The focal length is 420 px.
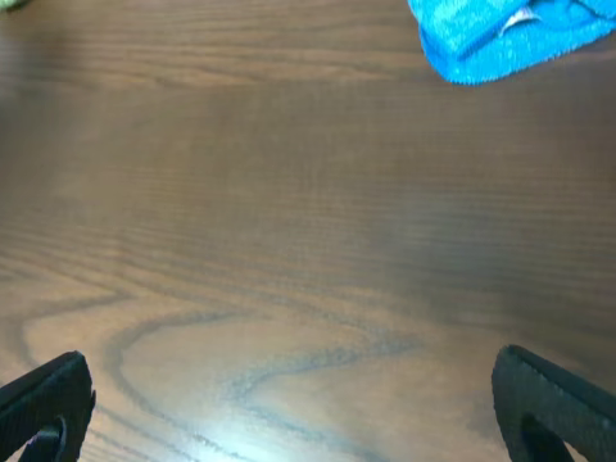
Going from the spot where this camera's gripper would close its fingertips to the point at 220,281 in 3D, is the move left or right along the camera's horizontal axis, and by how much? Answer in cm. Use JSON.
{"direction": "left", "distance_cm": 5.2}

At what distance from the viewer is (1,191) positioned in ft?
1.17

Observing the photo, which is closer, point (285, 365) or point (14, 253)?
point (285, 365)

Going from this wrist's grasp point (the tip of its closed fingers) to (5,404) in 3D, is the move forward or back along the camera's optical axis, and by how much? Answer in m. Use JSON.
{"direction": "back", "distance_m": 0.025}

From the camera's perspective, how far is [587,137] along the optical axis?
247 millimetres

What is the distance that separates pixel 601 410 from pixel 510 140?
8.70 inches

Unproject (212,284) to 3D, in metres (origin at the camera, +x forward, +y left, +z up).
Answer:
(0.273, 0.063, -0.035)

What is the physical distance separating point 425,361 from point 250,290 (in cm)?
11.1

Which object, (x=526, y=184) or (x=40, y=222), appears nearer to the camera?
(x=526, y=184)

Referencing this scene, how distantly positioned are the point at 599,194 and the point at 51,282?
1.204 ft

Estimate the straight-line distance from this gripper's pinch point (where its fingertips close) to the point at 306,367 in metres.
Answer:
0.15

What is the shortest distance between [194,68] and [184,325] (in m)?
0.22

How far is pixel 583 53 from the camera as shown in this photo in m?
0.27

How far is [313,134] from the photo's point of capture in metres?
0.29

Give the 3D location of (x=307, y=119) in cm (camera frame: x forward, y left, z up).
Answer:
(30.0, 0.1, 8.0)

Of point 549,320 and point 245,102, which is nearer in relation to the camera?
point 549,320

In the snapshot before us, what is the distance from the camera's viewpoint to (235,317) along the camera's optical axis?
0.855 feet

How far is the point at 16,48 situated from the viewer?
0.43 meters

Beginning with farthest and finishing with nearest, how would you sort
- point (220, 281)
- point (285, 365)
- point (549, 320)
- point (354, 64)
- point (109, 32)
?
point (109, 32) → point (354, 64) → point (220, 281) → point (285, 365) → point (549, 320)

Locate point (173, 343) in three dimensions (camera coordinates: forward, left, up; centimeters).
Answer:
(26.5, 8.7, -7.3)

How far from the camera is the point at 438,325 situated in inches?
9.09

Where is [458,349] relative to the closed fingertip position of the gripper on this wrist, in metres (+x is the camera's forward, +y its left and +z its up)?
(0.129, -0.085, -0.028)

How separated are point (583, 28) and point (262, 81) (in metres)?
0.21

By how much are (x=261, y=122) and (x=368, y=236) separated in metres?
0.12

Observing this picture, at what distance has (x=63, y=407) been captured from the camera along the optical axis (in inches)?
3.32

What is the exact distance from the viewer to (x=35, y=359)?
0.940ft

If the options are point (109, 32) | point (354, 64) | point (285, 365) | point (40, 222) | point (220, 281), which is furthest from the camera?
point (109, 32)
